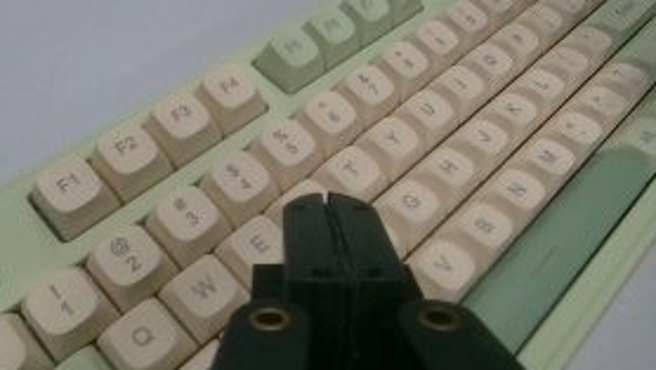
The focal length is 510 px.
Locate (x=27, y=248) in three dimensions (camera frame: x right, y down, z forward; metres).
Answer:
(-0.079, 0.017, 0.126)

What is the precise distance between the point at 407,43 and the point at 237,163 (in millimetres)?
82

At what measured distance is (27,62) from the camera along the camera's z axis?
0.203 m

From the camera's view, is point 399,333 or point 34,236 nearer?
point 399,333

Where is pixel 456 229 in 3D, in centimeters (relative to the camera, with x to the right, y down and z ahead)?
(3.7, 1.3, 15.2)

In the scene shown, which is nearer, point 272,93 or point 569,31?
point 272,93

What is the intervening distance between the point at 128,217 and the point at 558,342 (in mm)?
121

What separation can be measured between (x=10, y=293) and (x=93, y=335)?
25 mm

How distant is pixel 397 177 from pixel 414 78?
0.129 ft

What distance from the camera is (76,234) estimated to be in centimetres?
13.1

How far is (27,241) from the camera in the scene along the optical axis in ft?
0.416

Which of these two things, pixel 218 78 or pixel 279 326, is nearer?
pixel 279 326

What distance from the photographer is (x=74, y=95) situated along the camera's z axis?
0.195 meters

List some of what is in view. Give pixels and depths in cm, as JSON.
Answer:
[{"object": "keyboard", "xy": [161, 126], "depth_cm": 14.7}]

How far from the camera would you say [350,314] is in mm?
77

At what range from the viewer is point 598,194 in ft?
0.550

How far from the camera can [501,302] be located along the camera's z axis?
0.461 feet

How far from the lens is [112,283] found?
121mm
